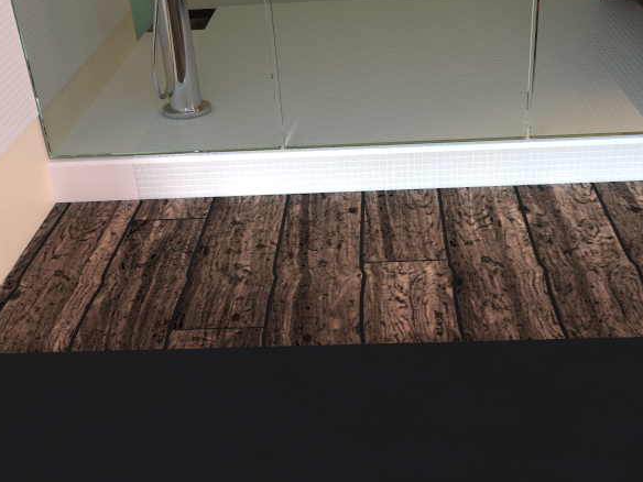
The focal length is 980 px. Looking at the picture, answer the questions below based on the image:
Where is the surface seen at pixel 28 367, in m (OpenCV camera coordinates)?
(-0.18, 0.08, 0.59)

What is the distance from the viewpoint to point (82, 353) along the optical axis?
1.97 feet

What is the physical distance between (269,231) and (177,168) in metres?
0.38

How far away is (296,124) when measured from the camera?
272 cm

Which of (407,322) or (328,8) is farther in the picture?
(328,8)

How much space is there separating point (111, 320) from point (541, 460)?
1.82 metres

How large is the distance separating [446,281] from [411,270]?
10cm

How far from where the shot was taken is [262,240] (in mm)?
2536

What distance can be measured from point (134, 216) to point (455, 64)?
97 centimetres

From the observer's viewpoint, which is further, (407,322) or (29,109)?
(29,109)

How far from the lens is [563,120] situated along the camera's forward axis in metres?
2.69

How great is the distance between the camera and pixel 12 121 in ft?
8.32

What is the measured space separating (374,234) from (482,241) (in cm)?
28

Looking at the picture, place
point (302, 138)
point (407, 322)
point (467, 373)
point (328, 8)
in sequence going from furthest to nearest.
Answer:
point (302, 138)
point (328, 8)
point (407, 322)
point (467, 373)

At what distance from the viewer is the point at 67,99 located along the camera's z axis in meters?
2.71

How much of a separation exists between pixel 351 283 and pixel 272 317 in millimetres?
229

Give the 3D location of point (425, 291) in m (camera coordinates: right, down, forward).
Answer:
(0.24, 0.12, 2.25)

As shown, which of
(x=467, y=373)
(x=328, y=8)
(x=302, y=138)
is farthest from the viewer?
(x=302, y=138)

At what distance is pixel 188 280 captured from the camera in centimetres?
236

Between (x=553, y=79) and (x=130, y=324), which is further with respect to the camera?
(x=553, y=79)

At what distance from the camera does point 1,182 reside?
2444mm

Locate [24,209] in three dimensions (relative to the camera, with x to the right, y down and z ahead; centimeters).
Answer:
(-79, -8, 259)

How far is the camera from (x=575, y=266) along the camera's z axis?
2310 millimetres
